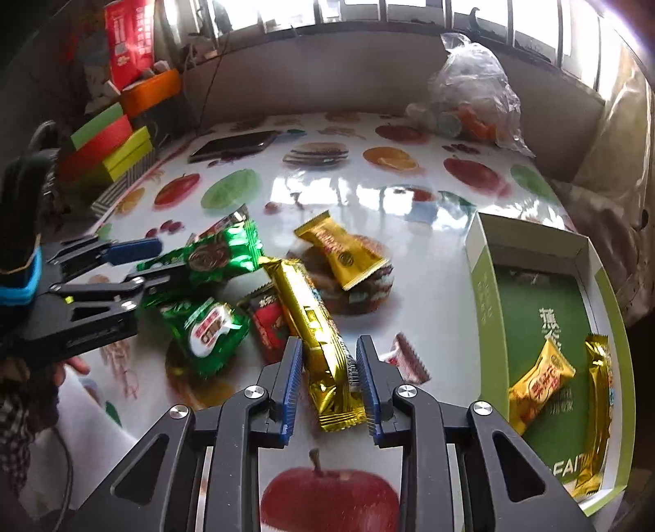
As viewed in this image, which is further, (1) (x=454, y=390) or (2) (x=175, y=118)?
(2) (x=175, y=118)

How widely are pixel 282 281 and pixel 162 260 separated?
0.119m

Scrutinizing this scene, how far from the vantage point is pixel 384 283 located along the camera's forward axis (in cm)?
18.8

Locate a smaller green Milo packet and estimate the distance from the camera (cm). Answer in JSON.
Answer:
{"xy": [211, 327], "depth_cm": 16.1}

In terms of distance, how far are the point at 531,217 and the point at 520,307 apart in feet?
0.475

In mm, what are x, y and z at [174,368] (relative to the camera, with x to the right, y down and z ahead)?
(-118, 70, 160)

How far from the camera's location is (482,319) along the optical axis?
0.490 ft

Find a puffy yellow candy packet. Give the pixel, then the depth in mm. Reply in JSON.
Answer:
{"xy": [346, 254], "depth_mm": 187}

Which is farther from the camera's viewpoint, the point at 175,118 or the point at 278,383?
the point at 175,118

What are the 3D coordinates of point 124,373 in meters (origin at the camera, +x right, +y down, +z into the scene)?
(-0.180, 0.084, 0.158)

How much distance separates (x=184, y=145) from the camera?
0.474 metres

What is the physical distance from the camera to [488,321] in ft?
0.455

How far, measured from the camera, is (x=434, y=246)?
206 millimetres

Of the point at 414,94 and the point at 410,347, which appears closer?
the point at 410,347

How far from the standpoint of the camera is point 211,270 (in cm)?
17.6

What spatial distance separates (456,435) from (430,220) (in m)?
0.205

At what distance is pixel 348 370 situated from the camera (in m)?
0.116

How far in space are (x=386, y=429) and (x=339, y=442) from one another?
0.259 feet

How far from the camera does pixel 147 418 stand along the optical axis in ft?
0.442
